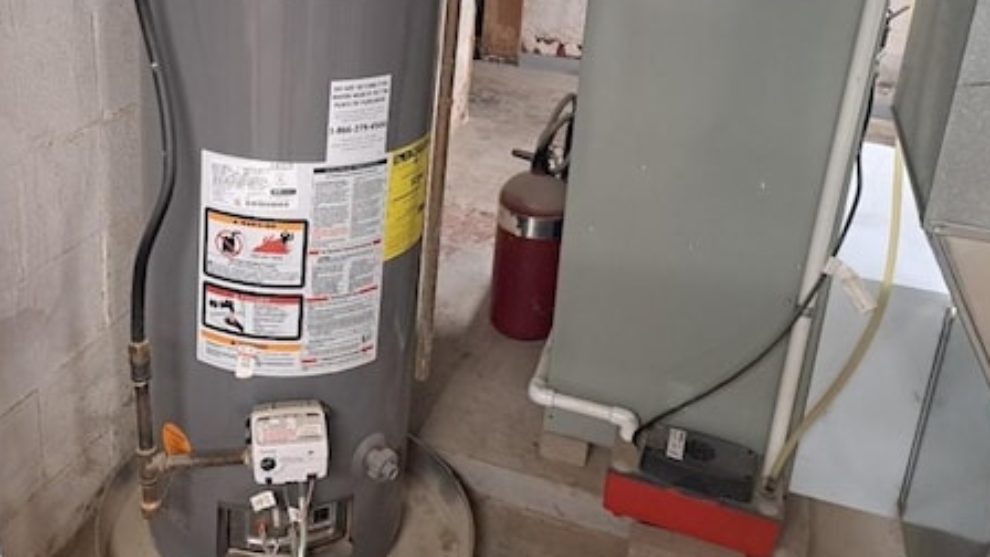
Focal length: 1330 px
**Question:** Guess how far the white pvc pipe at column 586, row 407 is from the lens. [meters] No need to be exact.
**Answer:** 2.3 m

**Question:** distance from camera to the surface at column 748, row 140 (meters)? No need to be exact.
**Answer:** 2.1 m

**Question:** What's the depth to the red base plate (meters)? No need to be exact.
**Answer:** 2.2 m

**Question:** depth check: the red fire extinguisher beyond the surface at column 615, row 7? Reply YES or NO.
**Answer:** YES

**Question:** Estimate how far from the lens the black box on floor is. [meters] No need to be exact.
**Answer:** 2.2 m

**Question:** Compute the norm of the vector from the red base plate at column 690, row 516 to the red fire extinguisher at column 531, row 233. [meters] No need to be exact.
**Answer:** 0.7 m

